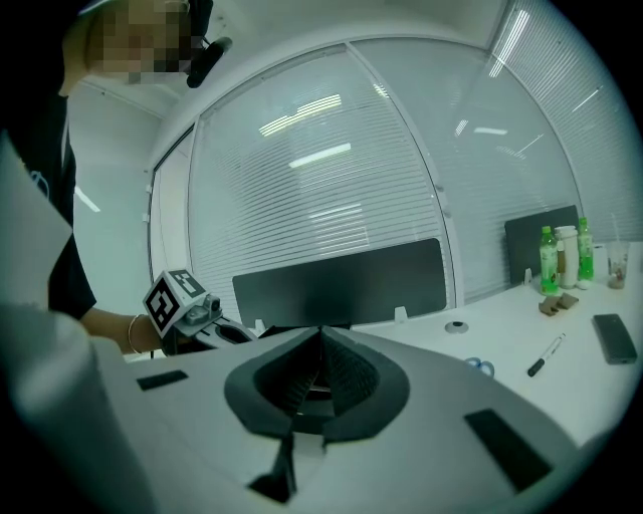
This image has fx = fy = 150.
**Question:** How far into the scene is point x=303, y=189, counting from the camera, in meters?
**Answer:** 0.556 meters.

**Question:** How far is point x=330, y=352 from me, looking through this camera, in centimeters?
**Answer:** 9.6 centimeters.

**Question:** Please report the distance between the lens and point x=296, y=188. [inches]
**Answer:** 22.2 inches.

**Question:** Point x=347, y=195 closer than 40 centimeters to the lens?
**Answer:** Nope.

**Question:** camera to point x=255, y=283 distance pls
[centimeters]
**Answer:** 57.4 centimeters.

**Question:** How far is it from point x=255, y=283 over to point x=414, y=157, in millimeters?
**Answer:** 775 millimeters.

